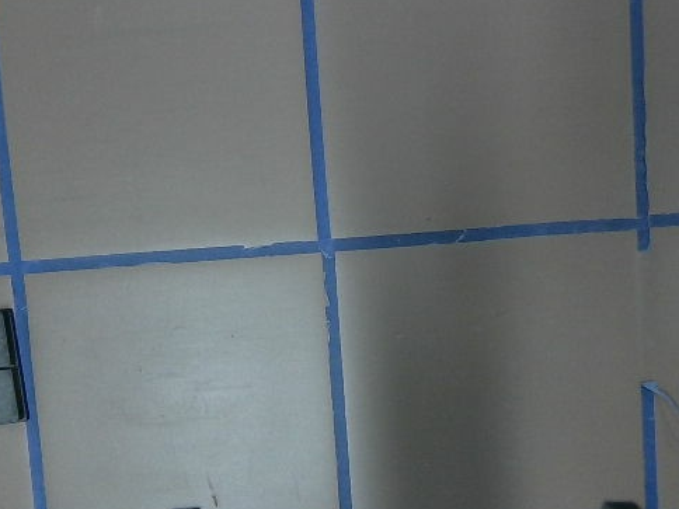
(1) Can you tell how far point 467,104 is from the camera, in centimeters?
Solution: approximately 49.5 centimeters
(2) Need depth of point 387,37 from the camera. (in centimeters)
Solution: approximately 49.4 centimeters
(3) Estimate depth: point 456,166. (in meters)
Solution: approximately 0.496 meters
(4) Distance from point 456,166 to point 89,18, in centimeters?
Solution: approximately 29.7 centimeters
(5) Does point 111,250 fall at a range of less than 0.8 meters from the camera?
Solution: yes
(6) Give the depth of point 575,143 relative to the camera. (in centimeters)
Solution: approximately 49.4 centimeters
